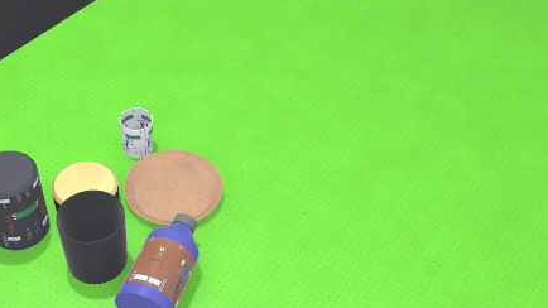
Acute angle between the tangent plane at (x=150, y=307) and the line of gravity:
1 deg
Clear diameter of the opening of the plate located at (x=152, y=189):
0.130 meters
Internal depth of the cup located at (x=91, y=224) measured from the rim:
0.080 meters
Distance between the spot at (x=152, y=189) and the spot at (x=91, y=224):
0.106 meters
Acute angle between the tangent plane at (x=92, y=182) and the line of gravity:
90 deg
